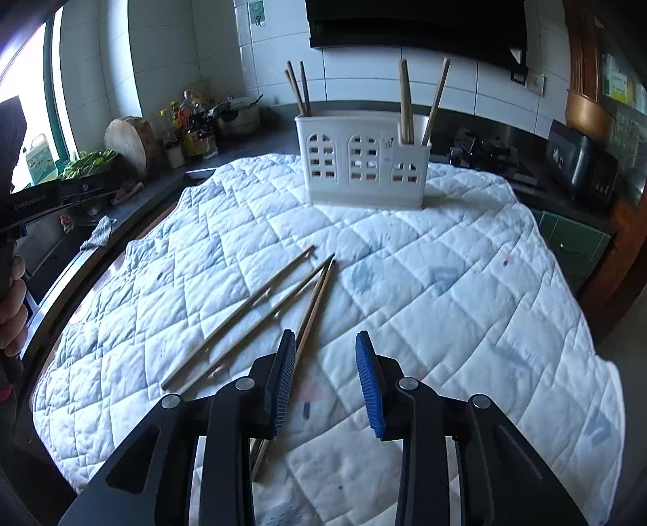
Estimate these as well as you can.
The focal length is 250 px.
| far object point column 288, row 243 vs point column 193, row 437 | point column 288, row 243 |
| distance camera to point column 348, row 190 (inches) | 14.3 |
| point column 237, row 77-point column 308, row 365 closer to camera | point column 308, row 365 |
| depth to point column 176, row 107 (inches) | 28.2 |
